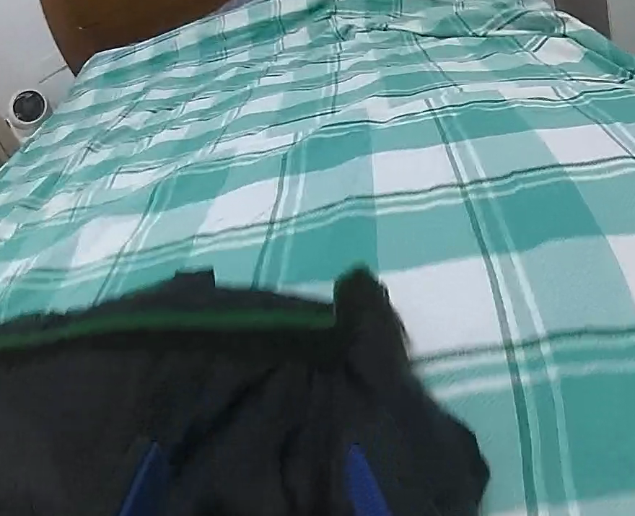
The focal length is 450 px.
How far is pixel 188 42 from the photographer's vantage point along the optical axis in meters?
1.196

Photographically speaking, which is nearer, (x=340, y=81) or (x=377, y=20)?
(x=340, y=81)

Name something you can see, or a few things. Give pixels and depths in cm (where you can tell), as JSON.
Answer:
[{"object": "jacket", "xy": [298, 364]}, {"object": "green-and-white checked sheet", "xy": [550, 263], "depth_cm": 27.1}]

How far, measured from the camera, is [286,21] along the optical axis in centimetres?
110.8

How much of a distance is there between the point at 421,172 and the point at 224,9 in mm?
1180

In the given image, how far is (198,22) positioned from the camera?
1212 millimetres

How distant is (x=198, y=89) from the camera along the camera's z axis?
0.981 meters

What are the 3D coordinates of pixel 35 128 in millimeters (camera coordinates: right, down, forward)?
(-1293, -676, 1740)

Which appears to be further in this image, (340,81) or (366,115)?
(340,81)

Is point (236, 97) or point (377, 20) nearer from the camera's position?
point (236, 97)

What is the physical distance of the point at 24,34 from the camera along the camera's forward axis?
1.565 meters

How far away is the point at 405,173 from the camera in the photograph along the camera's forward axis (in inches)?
15.86

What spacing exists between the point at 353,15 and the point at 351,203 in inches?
34.75

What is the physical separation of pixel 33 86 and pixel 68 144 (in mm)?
1234

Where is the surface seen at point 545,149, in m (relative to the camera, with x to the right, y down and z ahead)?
(0.216, -0.108, 0.372)

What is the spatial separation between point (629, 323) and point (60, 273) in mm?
535

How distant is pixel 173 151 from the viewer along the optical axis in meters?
0.662

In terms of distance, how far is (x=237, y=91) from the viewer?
852 millimetres
